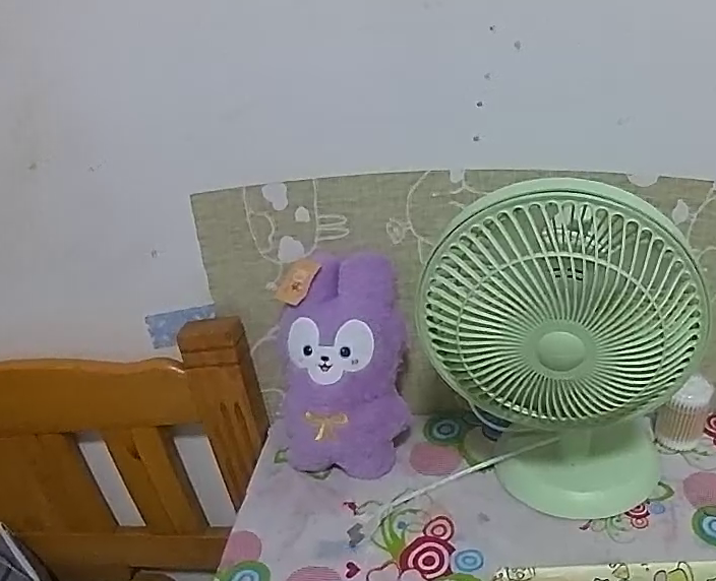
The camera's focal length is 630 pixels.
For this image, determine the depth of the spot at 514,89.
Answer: 0.558m
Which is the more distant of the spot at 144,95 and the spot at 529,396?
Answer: the spot at 144,95
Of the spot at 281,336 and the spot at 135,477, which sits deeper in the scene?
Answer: the spot at 135,477
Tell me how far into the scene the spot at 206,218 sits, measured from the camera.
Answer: 0.662m
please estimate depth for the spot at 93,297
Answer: 0.722m
